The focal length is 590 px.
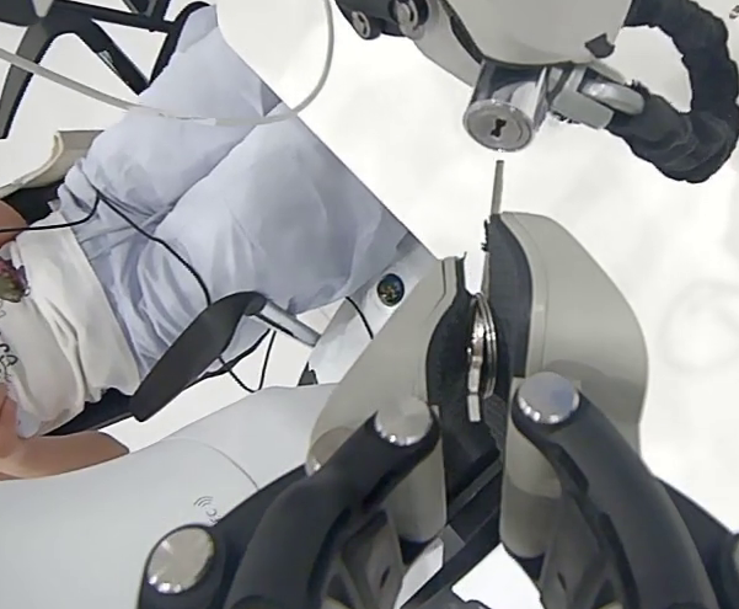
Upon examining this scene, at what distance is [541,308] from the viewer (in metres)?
0.096

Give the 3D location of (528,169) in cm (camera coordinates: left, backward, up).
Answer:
(-12.3, -45.3, 10.9)

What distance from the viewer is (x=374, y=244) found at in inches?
31.82

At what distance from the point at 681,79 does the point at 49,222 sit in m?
0.837

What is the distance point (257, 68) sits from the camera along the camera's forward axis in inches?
24.55

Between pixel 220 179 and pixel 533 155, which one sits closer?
pixel 533 155

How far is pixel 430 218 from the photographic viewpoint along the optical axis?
0.524 metres

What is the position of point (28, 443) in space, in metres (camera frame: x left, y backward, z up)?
(0.422, -0.834, -0.171)

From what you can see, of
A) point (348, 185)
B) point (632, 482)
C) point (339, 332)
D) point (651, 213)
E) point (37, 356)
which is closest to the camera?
point (632, 482)

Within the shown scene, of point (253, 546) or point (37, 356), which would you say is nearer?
point (253, 546)

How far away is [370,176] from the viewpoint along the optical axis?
558 mm

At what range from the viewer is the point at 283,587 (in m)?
0.069

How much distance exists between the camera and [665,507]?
2.69 inches

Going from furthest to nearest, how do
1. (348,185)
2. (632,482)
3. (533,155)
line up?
(348,185)
(533,155)
(632,482)

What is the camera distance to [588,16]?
13.0 centimetres

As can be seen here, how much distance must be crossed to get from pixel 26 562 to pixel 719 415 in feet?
1.374

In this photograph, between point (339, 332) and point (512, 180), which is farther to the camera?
point (339, 332)

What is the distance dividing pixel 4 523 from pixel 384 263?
576mm

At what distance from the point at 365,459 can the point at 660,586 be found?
0.130 feet

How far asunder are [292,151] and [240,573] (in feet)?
2.308

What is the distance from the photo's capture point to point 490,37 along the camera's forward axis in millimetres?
130

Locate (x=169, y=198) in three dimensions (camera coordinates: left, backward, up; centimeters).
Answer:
(26.7, -84.5, 14.4)

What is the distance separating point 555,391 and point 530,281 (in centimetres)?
2.3
